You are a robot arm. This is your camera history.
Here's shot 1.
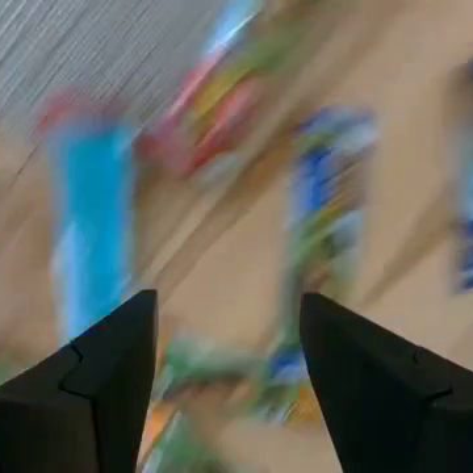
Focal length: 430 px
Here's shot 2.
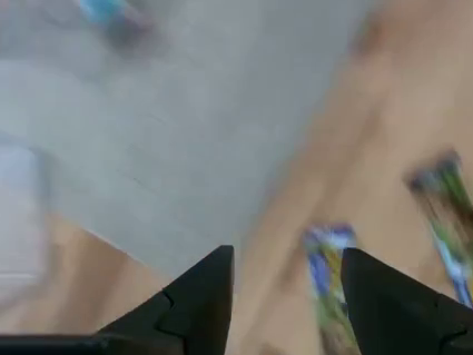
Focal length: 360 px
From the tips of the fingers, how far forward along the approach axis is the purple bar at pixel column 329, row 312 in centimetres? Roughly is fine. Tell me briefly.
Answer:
Around 14 centimeters forward.
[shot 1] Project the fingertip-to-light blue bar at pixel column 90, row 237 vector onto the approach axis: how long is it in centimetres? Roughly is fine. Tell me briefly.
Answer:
10 centimeters in the pointing direction.
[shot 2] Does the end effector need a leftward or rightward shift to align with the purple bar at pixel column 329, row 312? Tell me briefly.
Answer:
Right, as far as I can tell.
